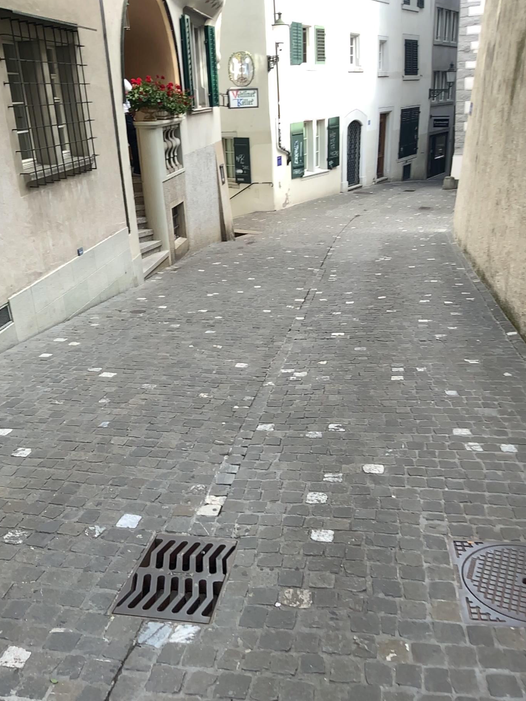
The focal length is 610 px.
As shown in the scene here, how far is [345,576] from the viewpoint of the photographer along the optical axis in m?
2.36

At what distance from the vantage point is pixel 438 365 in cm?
464

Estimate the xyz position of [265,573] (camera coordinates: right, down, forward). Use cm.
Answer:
(1, 87, 242)

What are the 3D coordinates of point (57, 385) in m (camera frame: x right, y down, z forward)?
(-1.47, 0.25, 4.41)

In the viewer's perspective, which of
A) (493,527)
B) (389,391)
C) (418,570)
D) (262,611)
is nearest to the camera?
(262,611)

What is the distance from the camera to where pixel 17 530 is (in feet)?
8.86

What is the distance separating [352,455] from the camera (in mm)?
3330

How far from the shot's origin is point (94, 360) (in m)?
4.95

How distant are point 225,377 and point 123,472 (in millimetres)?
1504

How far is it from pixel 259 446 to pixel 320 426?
44 centimetres

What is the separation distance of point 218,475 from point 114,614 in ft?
3.46

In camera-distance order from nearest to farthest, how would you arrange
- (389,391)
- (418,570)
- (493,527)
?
(418,570)
(493,527)
(389,391)

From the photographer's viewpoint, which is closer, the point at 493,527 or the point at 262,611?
the point at 262,611

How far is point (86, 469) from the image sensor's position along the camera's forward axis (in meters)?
3.22

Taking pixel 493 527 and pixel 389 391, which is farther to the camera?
pixel 389 391

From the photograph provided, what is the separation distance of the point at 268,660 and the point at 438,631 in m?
0.58

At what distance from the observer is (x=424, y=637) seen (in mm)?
2046

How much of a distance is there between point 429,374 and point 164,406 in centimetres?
193

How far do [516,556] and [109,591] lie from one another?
1.59 meters

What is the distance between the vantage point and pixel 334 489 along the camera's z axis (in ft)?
9.80

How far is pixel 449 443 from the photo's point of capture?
11.2 ft

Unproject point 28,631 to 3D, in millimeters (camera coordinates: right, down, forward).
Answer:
(-798, 956, 2116)
